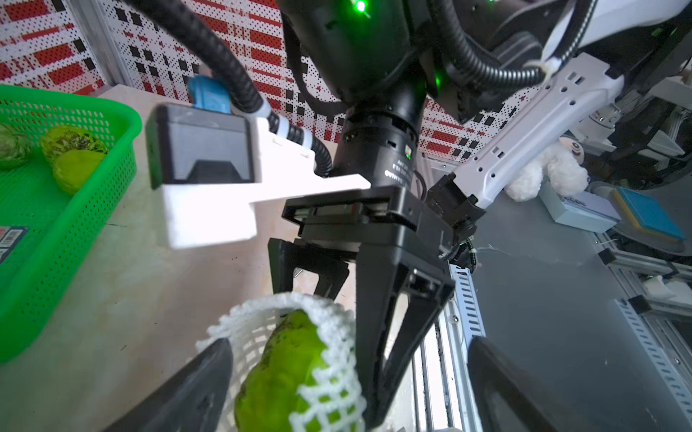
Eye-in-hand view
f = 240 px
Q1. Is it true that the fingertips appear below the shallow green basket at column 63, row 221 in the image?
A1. Yes.

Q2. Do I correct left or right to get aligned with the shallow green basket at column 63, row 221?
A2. To center on the shallow green basket, the arm must translate left.

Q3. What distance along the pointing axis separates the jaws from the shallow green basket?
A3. The axial distance from the jaws to the shallow green basket is 6.7 in.

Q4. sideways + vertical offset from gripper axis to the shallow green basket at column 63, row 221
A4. In the tool frame, pointing the fingers straight at the shallow green basket at column 63, row 221 calls for a shift of 12.2 in left and 1.5 in down.

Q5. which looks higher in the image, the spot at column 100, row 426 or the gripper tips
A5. The gripper tips are higher in the image.

